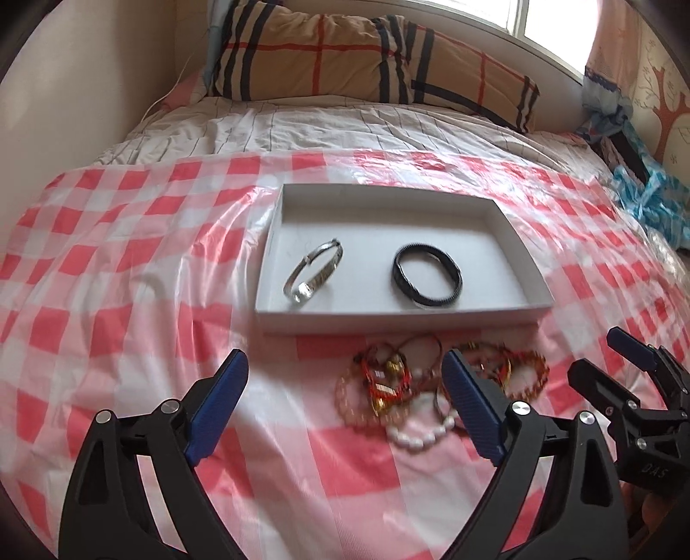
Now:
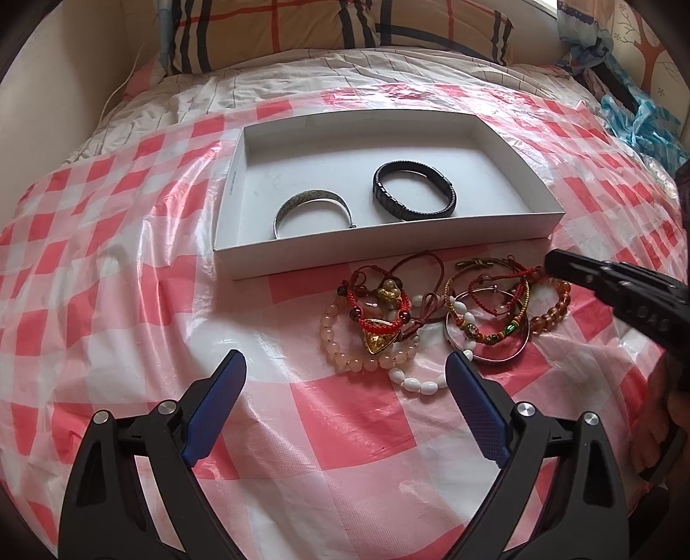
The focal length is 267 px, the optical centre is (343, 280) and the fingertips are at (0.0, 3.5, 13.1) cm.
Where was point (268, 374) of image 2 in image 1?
[290, 419]
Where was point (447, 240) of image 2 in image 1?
[448, 324]
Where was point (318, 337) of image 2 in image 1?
[333, 395]
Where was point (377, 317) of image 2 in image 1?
[383, 383]
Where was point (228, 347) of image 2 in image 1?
[257, 393]
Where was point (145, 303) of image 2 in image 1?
[180, 339]
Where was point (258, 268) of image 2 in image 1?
[289, 330]
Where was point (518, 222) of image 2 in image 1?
[511, 314]
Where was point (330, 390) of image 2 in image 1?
[338, 438]
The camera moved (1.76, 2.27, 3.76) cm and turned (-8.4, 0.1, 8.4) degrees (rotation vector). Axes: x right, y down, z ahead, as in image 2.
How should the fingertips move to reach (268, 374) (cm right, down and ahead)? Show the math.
In image 1: (290, 419)
Lens distortion: noticeable, but triangulation still works here
With the camera's turn undone = (290, 419) rotated by (8.4, -0.1, -8.4) degrees = (310, 378)
Shift in x = 310 - 268 = 42 px
Pixels from centre = 310 - 343 = -33 px
Depth = (focal length * move right - pixels from centre * move ahead) / shift = (267 * 1.76 - (-33) * 3.76) / 42 = (469.92 - (-124.08)) / 42 = 594 / 42 = 14.1 cm
Right of the camera ≈ -4.2 cm
Down from the camera ≈ 5.3 cm
From the fingertips = (right, down, depth) - fingertips = (-4.2, 5.3, 14.1) - (0.0, 3.5, 13.1) = (-4.2, 1.8, 1.0) cm
Between the fingers? no
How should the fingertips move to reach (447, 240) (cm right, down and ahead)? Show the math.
In image 1: (448, 324)
Lens distortion: too large to triangulate
Depth ≈ 18.3 cm
Right of the camera ≈ 7.6 cm
Down from the camera ≈ -3.0 cm
From the fingertips = (right, down, depth) - fingertips = (7.6, -3.0, 18.3) - (0.0, 3.5, 13.1) = (7.6, -6.5, 5.2) cm
Between the fingers? no
